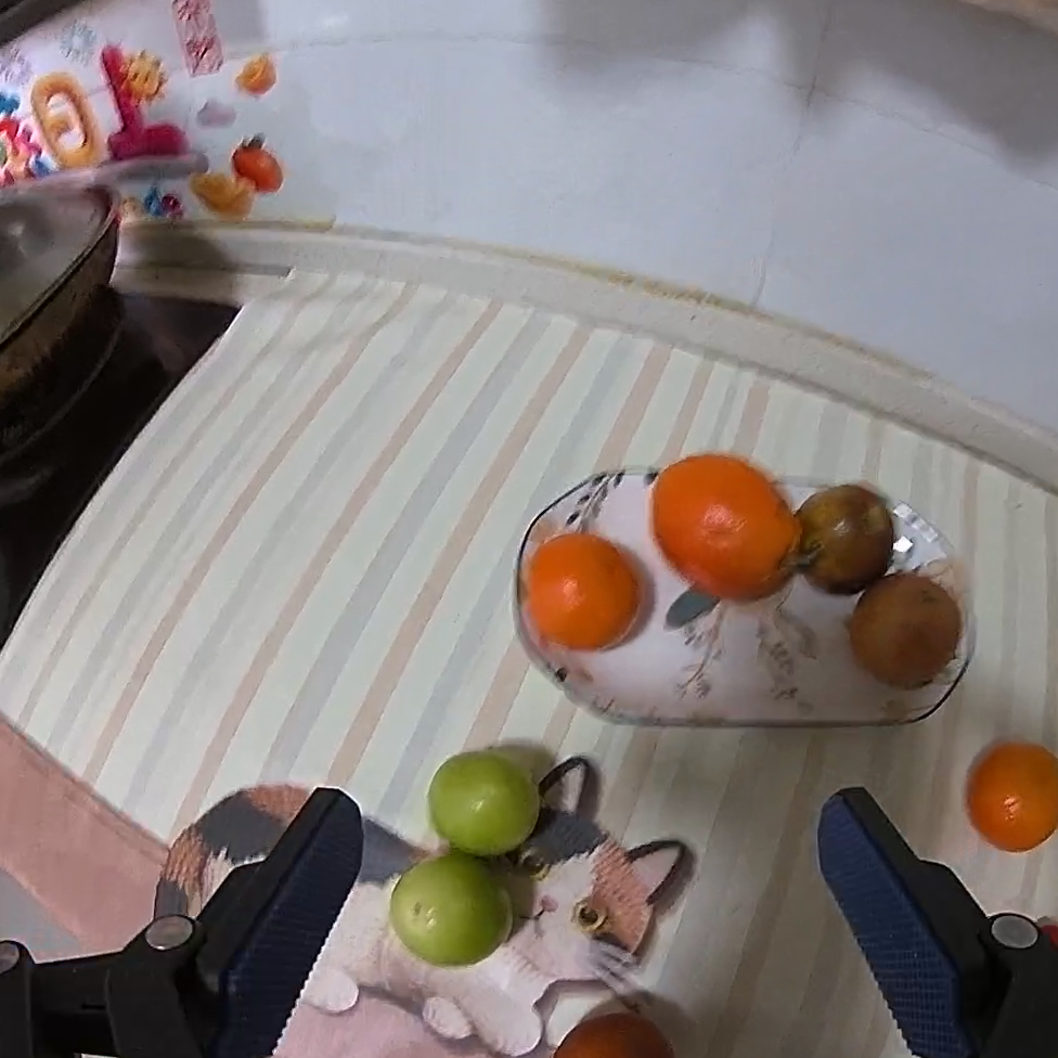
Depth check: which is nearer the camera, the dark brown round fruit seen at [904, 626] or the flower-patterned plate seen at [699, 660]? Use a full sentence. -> Looking at the dark brown round fruit seen at [904, 626] and the flower-patterned plate seen at [699, 660], the camera sits closer to the dark brown round fruit.
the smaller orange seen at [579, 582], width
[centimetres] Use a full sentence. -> Measured across, the smaller orange seen at [579, 582] comes to 5.9 centimetres.
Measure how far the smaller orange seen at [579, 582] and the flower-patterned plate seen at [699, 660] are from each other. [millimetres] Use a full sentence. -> As the crow flies, the smaller orange seen at [579, 582] to the flower-patterned plate seen at [699, 660] is 91 millimetres.
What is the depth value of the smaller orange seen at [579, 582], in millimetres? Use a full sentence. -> The smaller orange seen at [579, 582] has a depth from the camera of 325 millimetres.
